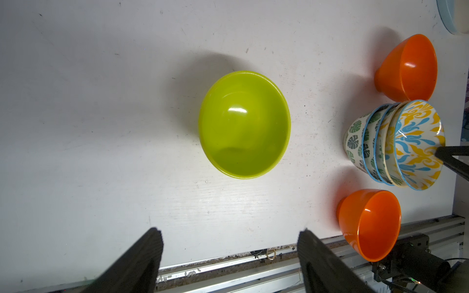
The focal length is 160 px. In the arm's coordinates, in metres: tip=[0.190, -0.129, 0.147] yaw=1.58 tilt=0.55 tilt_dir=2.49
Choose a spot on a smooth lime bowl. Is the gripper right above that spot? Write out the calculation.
Smooth lime bowl: pixel (245, 125)
Spot straight below the gripper: (196, 178)
Offset right in the picture: about 0.065 m
Offset up in the picture: about 0.067 m
Picture right, in the arm's axes = (cos(yaw), sin(yaw)) = (cos(1.58), sin(1.58)) = (-0.009, 1.000)
Picture up, in the arm's axes = (-sin(yaw), cos(yaw)) = (-1.000, -0.009)
Move = offset right * picture right + offset up * picture up = 0.065 * (-0.009, 1.000) + 0.067 * (-1.000, -0.009) = (-0.068, 0.064) m
Target = tip + move = (0.190, -0.129) + (-0.068, 0.064) = (0.122, -0.065) m
Distance to move = sqrt((-0.068)^2 + 0.064^2) = 0.093 m
Lined up (within 0.02 m)? 0.093 >= 0.02, so no
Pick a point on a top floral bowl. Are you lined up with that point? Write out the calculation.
Top floral bowl: pixel (419, 132)
Spot straight below the gripper: (196, 178)
Offset right in the picture: about 0.344 m
Offset up in the picture: about 0.058 m
Picture right, in the arm's axes = (cos(yaw), sin(yaw)) = (cos(1.58), sin(1.58)) = (-0.009, 1.000)
Picture up, in the arm's axes = (-sin(yaw), cos(yaw)) = (-1.000, -0.009)
Move = offset right * picture right + offset up * picture up = 0.344 * (-0.009, 1.000) + 0.058 * (-1.000, -0.009) = (-0.061, 0.343) m
Target = tip + move = (0.190, -0.129) + (-0.061, 0.343) = (0.129, 0.214) m
Distance to move = sqrt((-0.061)^2 + 0.343^2) = 0.348 m
Lined up (within 0.02 m)? 0.348 >= 0.02, so no
